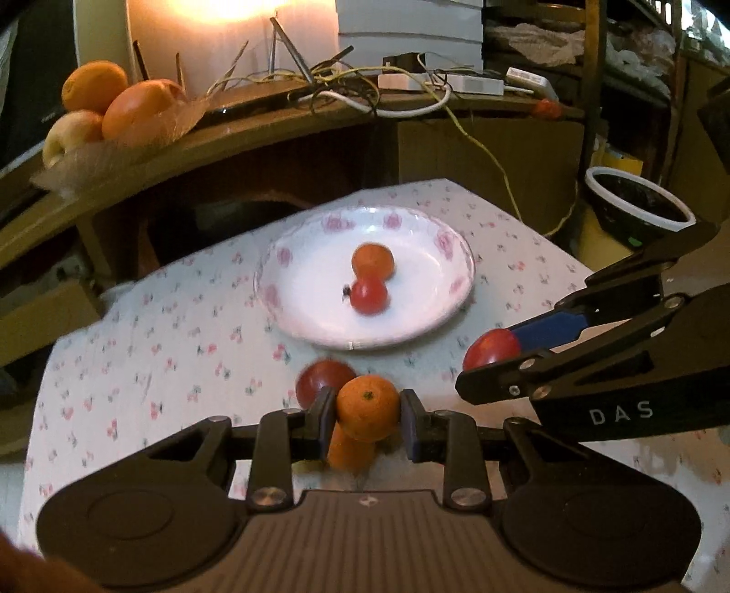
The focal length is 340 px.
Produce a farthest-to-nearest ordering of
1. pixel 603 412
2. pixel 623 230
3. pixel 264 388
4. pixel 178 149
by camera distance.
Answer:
pixel 623 230 > pixel 178 149 > pixel 264 388 > pixel 603 412

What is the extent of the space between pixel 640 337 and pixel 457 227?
304 mm

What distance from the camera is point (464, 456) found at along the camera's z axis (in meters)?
0.078

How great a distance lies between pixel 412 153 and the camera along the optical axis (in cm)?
42.4

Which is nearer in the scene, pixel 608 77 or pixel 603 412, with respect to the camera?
pixel 603 412

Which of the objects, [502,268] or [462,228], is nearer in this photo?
[502,268]

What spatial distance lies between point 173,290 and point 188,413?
0.541 ft

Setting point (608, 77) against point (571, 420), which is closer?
point (571, 420)

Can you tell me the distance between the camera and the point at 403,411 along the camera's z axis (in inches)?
5.52

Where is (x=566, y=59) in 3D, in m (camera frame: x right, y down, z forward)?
(0.407, -0.526, 0.452)

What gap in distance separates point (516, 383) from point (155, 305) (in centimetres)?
33.8

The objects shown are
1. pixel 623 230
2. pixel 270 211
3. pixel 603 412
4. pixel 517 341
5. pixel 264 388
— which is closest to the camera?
pixel 603 412

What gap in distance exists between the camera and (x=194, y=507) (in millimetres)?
50

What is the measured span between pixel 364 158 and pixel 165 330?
371 mm

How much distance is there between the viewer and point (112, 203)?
0.275 m

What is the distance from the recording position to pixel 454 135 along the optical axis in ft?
1.386

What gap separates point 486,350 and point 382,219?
0.722ft

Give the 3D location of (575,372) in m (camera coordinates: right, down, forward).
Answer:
(0.067, 0.018, 0.094)

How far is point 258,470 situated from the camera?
2.66 inches

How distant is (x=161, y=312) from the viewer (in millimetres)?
300

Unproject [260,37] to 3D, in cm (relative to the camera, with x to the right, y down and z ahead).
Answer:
(-22.3, -58.0, 50.4)

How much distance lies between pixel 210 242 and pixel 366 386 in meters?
0.380

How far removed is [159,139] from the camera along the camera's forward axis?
0.264 meters
